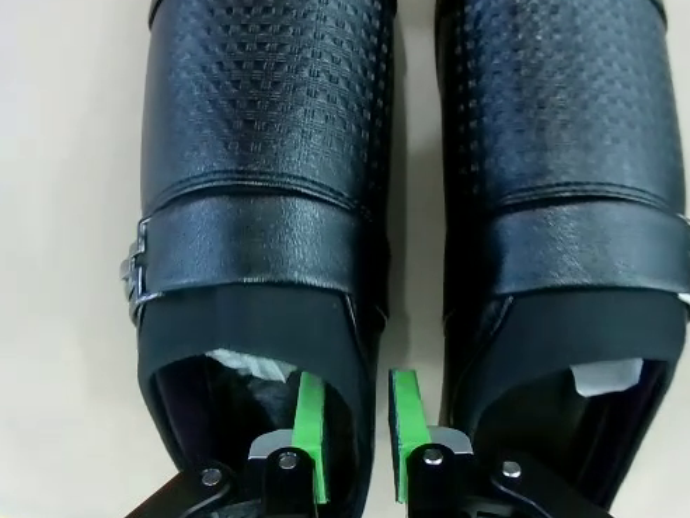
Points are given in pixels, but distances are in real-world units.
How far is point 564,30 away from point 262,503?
0.14 meters

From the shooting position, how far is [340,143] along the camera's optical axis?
132 mm

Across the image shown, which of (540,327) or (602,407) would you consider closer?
(540,327)

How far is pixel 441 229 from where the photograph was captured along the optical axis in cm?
20.2

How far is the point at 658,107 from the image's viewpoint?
0.12 meters

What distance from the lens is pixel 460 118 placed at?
5.67 inches

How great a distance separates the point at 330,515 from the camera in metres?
0.13

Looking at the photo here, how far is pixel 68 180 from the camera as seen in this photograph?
8.04 inches

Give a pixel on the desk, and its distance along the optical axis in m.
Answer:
[17,193], 0.208 m

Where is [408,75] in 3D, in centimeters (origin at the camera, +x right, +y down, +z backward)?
(2.4, -6.8, -18.0)

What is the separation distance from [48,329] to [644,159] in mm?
271

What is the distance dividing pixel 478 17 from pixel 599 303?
8.7 centimetres

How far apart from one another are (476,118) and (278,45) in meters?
0.06

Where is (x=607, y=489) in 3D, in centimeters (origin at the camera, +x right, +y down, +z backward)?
(9.2, 8.1, -14.9)

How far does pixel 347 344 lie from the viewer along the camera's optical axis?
0.391 feet

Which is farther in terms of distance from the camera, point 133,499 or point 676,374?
point 133,499

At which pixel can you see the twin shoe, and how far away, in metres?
[565, 124], 0.122 metres

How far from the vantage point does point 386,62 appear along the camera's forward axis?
0.15m

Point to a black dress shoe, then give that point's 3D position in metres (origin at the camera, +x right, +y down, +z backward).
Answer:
(264, 124), at (-0.021, -0.034, -0.126)

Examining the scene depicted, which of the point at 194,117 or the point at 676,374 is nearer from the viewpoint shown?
the point at 194,117
